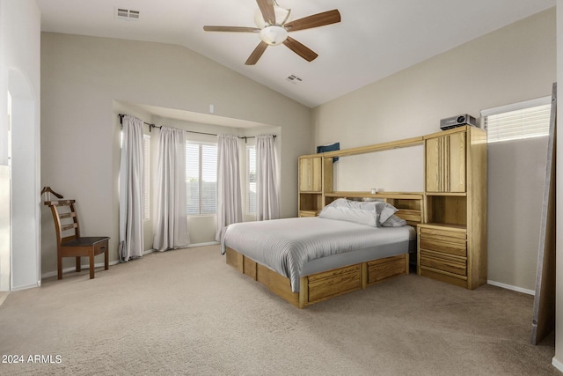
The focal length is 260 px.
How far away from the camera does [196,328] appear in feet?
7.18

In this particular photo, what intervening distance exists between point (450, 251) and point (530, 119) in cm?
175

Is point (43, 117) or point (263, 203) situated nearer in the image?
point (43, 117)

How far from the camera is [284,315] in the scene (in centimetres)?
242

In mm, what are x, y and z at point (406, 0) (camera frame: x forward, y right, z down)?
(2859, 1404, -2099)

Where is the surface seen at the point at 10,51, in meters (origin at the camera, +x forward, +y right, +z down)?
(2.42, -2.57, -1.29)

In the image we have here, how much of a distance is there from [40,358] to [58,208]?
2.55 metres

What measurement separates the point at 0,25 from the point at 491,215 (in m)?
5.48

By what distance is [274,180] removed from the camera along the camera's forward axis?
5.82m

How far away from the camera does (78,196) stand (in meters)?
3.78

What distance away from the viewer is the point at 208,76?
16.0 feet

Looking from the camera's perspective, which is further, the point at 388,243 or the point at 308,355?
the point at 388,243

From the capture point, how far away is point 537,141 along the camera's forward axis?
2859 millimetres

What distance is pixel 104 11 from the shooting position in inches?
133

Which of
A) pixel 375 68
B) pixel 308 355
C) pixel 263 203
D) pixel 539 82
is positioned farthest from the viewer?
pixel 263 203

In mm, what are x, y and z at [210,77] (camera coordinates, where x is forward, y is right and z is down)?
(4906, -1361, -2114)

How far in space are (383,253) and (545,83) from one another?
2569 millimetres

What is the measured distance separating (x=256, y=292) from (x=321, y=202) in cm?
289

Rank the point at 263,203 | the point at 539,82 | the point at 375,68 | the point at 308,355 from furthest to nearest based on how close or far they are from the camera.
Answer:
the point at 263,203 > the point at 375,68 > the point at 539,82 > the point at 308,355

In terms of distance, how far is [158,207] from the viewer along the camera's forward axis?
16.2 feet

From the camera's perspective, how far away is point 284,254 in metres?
2.54

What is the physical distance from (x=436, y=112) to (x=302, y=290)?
10.5ft

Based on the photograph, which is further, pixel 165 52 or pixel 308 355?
pixel 165 52
